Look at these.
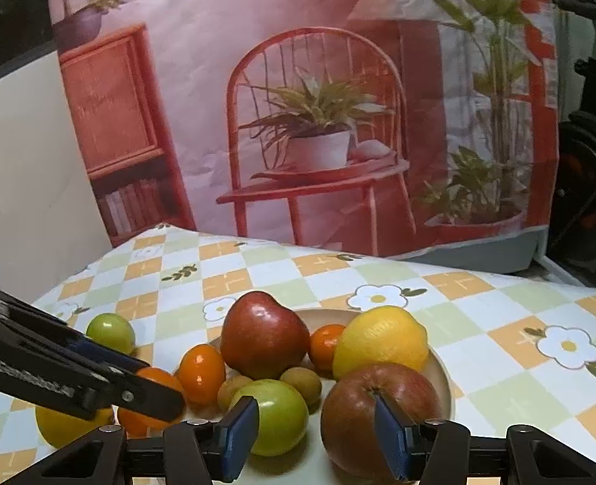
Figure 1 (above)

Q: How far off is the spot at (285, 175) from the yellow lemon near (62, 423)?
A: 74.9 cm.
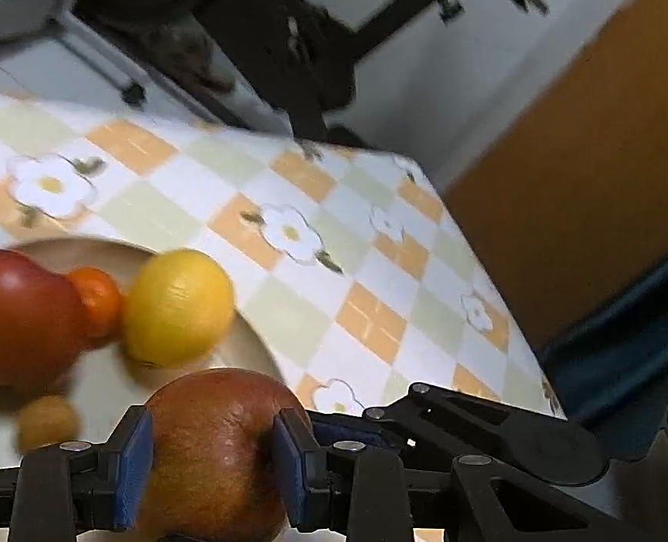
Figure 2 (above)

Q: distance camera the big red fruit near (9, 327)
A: 19.9 cm.
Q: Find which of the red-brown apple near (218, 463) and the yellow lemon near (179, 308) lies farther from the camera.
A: The yellow lemon.
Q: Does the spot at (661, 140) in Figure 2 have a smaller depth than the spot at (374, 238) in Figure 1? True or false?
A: True.
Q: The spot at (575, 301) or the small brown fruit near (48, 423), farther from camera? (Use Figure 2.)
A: The spot at (575, 301).
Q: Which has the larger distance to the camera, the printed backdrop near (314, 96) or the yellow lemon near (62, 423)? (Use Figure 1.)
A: The printed backdrop.
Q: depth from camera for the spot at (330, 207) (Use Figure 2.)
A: 49.0 cm.
